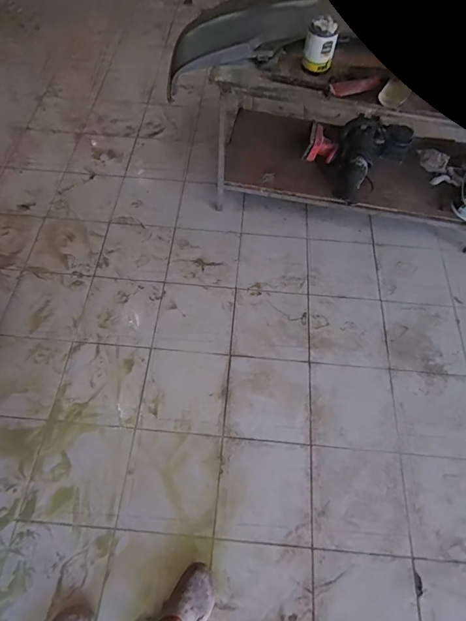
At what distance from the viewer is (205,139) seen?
219.7 cm

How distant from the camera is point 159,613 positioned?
3.551ft

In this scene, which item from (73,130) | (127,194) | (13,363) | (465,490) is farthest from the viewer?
(73,130)

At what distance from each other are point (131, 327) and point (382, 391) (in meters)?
1.00

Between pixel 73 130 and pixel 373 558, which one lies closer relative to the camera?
pixel 373 558

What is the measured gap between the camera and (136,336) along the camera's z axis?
1521 millimetres

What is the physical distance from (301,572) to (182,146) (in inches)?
78.97

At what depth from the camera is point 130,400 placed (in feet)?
4.54

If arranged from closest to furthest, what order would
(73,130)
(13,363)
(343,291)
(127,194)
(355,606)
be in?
(355,606) → (13,363) → (343,291) → (127,194) → (73,130)

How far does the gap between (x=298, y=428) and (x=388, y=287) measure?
779 millimetres

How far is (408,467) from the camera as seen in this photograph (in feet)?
4.30

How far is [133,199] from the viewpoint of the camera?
1.91 m

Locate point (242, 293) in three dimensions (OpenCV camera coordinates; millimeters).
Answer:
(40, -74, 1659)

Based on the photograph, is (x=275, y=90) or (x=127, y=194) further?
(x=127, y=194)

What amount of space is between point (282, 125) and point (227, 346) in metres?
1.16

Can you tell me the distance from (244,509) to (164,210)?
1.35m

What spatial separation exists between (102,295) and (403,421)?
1264 millimetres

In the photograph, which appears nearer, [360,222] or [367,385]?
[367,385]

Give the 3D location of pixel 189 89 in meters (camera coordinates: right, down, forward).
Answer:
(-0.278, -1.418, 2.483)

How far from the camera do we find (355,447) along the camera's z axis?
1.34 m

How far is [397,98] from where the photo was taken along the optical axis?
1.35 meters

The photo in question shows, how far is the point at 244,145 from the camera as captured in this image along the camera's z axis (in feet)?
6.47

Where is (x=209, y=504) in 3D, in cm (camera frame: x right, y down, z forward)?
(-7.3, 61.6, 123.1)
